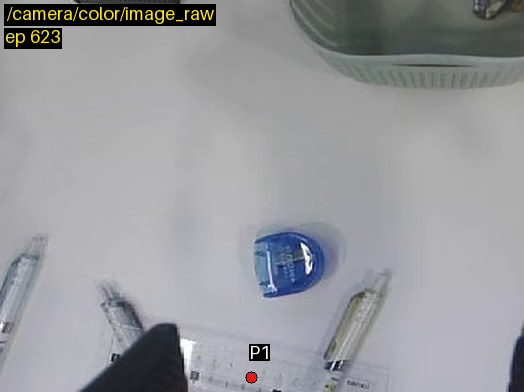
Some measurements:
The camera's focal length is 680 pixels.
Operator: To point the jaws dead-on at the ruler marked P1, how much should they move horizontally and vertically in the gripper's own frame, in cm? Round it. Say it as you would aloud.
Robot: Left five centimetres, then down nineteen centimetres
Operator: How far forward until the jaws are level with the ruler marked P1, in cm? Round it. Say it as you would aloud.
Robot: Twenty-three centimetres
